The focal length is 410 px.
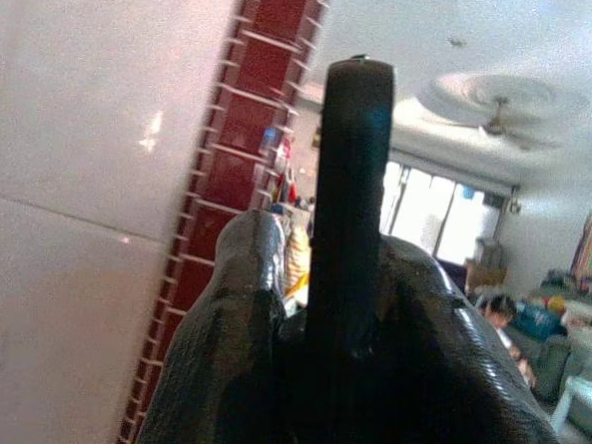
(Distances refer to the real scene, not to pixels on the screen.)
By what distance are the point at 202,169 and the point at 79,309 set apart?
0.633 feet

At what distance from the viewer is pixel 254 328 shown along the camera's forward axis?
2.39 inches

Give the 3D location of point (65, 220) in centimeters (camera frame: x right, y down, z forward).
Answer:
(-22.7, -0.2, 39.9)

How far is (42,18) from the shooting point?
0.37m

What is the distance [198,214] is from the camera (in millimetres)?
381

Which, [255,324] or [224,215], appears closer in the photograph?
[255,324]

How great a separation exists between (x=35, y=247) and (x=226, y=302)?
1.372ft

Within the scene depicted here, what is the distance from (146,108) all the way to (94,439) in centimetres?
34.4

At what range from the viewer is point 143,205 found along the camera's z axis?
0.40 metres

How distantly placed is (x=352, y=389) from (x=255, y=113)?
33.6cm

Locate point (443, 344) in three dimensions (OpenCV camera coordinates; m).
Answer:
(0.021, 0.017, 0.057)

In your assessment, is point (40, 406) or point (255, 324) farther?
point (40, 406)

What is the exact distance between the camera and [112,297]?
40.8 centimetres

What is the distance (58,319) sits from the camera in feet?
1.35

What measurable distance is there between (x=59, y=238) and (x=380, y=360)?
0.42 m

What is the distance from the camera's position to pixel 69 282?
0.41 metres

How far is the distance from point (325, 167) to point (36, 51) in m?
0.43

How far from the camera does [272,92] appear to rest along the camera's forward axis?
0.37 meters

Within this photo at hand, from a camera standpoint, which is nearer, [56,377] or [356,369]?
[356,369]

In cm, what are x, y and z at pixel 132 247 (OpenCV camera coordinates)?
(-16.2, 2.6, 40.2)

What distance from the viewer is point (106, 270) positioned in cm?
40.5
